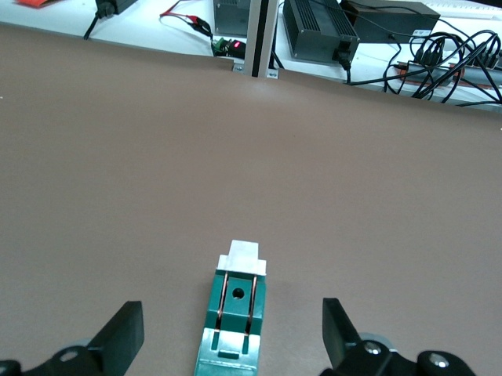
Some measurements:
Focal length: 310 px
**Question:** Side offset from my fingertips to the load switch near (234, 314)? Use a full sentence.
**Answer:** I need to move sideways to line up with the load switch near (234, 314), and the move is 0.3 cm left.

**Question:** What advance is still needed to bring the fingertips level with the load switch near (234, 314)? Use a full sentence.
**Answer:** The along-axis distance from the fingertips to the load switch near (234, 314) works out to 4.6 cm.

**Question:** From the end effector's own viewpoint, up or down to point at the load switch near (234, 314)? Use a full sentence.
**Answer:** For the jaws to point directly at the load switch near (234, 314), the camera frame direction is down.

